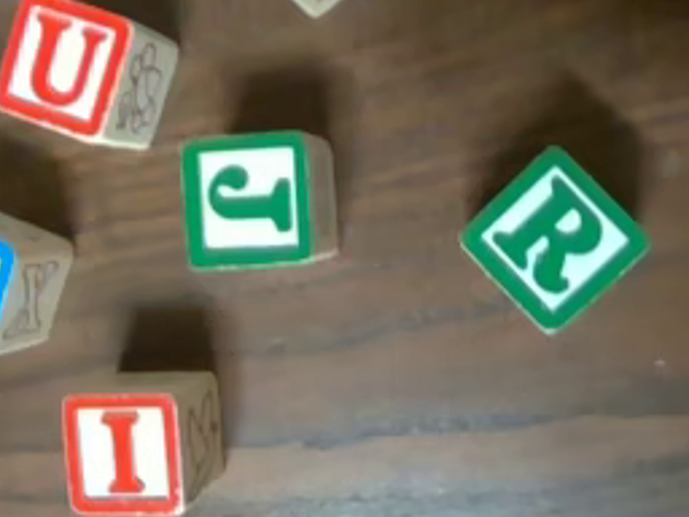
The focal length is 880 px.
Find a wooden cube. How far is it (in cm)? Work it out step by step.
Position in the image: (146, 461)
Edge pixels: (65, 444), (222, 444)
Size in pixels = 222 − 65 = 157 px
Actual size ≈ 3.9 cm
Distance from the camera = focal length × actual size ÷ size in pixels = 880 × 3.9 ÷ 157 = 21.9 cm
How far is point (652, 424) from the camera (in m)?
0.21
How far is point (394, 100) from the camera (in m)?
0.22
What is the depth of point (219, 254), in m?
0.20
